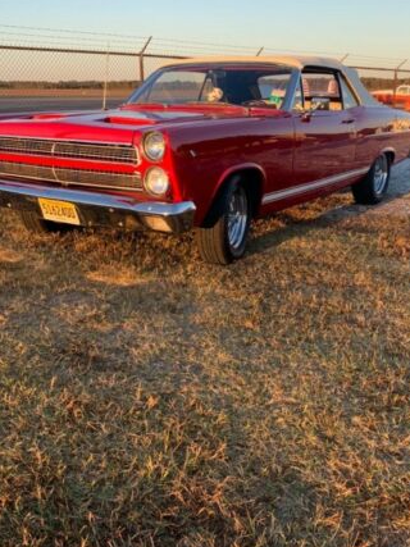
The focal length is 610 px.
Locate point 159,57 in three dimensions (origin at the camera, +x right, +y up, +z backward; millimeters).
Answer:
(-881, 4192, -11615)

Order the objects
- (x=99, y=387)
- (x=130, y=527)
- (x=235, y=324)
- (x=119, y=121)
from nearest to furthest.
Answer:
(x=130, y=527) < (x=99, y=387) < (x=235, y=324) < (x=119, y=121)

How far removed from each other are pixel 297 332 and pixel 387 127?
172 inches

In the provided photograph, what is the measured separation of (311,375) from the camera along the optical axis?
9.71 ft

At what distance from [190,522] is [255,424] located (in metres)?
0.64

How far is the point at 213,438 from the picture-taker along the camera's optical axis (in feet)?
7.99

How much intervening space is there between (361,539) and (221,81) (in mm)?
4315

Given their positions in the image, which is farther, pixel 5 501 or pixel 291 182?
pixel 291 182

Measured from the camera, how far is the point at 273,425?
2.54 m

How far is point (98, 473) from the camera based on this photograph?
7.23 feet

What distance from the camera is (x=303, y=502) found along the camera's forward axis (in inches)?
82.6

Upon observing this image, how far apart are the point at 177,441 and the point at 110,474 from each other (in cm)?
31

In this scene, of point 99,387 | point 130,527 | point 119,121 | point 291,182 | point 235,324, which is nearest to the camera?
point 130,527

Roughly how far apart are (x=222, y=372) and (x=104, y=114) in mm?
2589

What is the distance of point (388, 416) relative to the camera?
2.63 metres

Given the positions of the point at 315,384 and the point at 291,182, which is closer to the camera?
the point at 315,384

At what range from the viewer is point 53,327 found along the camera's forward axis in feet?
11.3

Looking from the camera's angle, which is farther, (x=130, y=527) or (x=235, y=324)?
(x=235, y=324)

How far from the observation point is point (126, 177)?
3.92m

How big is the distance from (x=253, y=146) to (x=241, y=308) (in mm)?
1320

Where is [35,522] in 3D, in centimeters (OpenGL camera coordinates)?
(-54, -78, -195)

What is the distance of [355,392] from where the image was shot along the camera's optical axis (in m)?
2.82

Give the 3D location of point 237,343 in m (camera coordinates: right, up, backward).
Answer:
(0.18, -0.38, -3.31)
